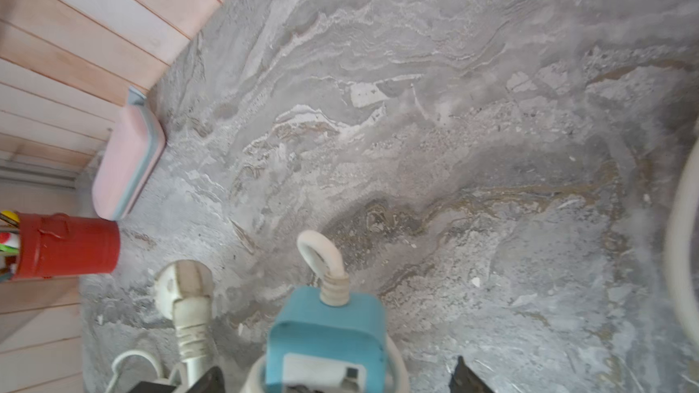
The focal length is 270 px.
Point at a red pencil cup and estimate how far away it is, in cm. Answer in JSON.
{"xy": [67, 246], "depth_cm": 41.4}
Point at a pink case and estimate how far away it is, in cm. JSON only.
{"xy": [137, 141], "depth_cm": 37.7}
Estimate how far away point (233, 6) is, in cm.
33.9
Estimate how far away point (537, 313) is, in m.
0.164
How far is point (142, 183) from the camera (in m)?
0.412
